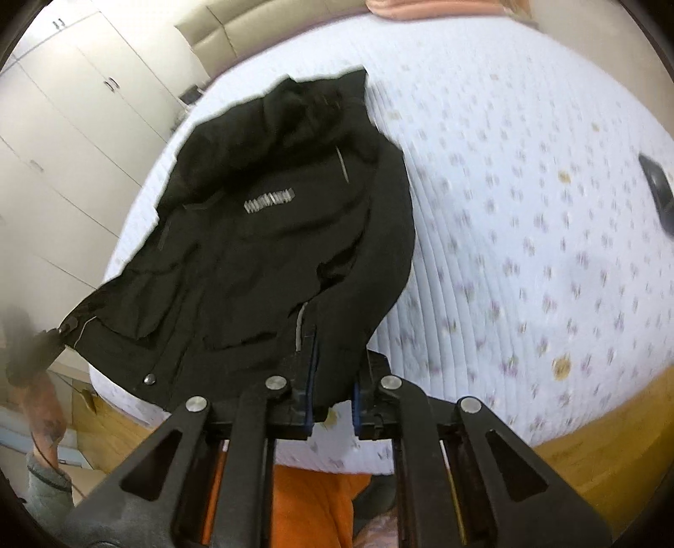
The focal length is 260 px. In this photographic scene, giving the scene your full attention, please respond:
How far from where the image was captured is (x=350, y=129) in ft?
1.024

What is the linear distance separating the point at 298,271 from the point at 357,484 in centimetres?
31.3

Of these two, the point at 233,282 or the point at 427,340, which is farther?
the point at 233,282

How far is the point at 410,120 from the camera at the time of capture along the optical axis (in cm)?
34.2

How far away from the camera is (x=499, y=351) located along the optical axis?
0.173 m

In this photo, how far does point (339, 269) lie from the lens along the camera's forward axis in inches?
9.64

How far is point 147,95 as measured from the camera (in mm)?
1271

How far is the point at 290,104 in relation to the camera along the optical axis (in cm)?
31.8

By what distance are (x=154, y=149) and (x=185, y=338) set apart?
1.892m

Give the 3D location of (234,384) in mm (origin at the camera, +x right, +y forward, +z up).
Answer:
(-102, 231, -116)

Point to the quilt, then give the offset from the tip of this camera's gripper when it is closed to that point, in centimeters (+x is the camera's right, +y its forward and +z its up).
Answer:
(526, 210), offset (20.2, 8.4, 10.0)

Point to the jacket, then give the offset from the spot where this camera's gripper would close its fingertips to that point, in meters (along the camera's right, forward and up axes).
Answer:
(261, 252), offset (-0.085, 0.162, 0.057)

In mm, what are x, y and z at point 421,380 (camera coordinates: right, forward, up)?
(71, 191, -91)

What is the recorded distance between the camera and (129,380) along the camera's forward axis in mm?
249

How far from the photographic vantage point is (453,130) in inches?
11.91

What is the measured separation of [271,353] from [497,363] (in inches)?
8.15

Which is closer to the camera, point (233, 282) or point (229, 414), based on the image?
point (229, 414)

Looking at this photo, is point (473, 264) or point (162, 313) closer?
point (473, 264)

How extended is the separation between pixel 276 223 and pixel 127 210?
1.579 metres
